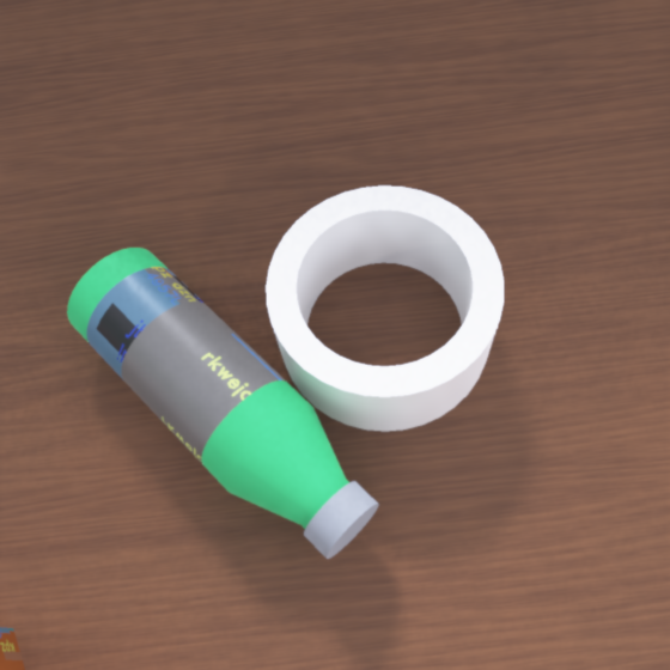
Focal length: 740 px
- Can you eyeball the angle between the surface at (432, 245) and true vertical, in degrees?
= 0
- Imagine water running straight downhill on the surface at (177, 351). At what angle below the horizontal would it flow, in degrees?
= 3
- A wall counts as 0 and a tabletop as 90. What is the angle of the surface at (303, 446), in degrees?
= 58
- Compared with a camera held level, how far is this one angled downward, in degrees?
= 66
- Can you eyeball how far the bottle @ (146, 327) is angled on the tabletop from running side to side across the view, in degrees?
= 45
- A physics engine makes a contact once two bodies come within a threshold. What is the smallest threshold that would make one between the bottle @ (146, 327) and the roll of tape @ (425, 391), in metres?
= 0.005
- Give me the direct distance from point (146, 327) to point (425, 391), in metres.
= 0.120
